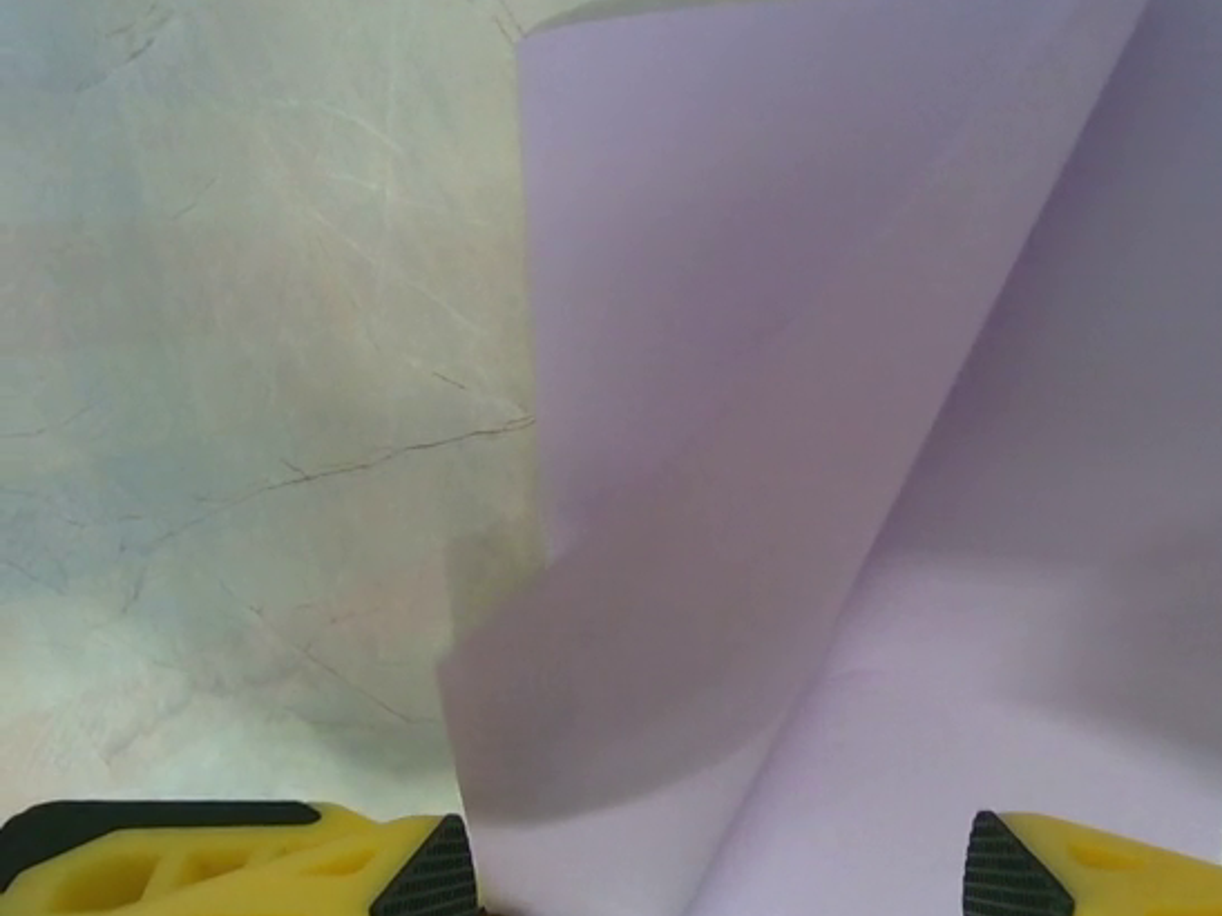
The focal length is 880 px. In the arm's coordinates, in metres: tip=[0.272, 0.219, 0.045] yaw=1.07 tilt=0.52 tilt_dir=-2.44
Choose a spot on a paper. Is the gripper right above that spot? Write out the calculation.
Paper: pixel (787, 199)
Going straight down, the gripper lands at: (839, 711)
Offset right in the image ~ -0.008 m
Offset up in the image ~ 0.069 m
Image right, in the arm's axes = (cos(yaw), sin(yaw)) = (cos(1.07), sin(1.07)) = (0.480, 0.877)
Image up, in the arm's axes = (-sin(yaw), cos(yaw)) = (-0.877, 0.480)
Move = offset right * image right + offset up * image up = -0.008 * (0.480, 0.877) + 0.069 * (-0.877, 0.480) = (-0.064, 0.026) m
Goal = tip + move = (0.272, 0.219) + (-0.064, 0.026) = (0.208, 0.245) m
Length of the move = sqrt((-0.064)**2 + 0.026**2) = 0.069 m
Lined up (within 0.02 m)? 0.069 >= 0.02, so no
